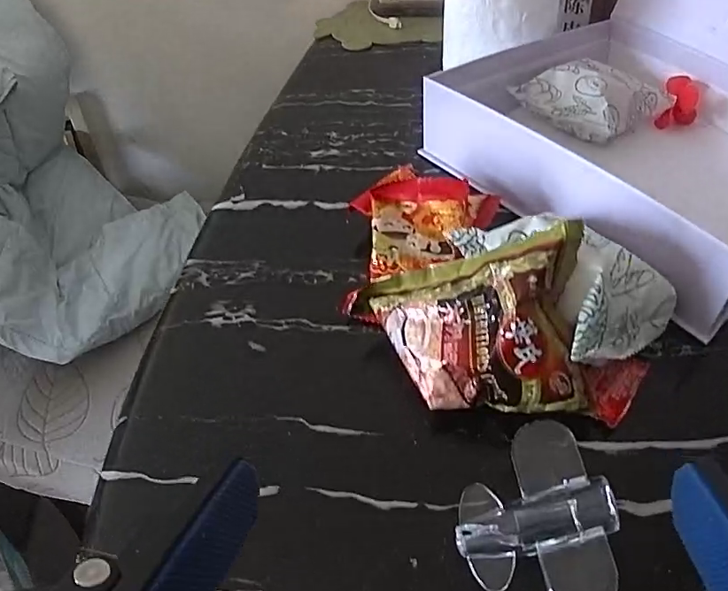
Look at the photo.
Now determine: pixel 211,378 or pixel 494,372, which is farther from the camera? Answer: pixel 211,378
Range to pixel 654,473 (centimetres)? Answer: 19.8
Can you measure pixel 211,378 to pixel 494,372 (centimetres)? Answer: 13.9
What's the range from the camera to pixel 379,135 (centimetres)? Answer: 38.8
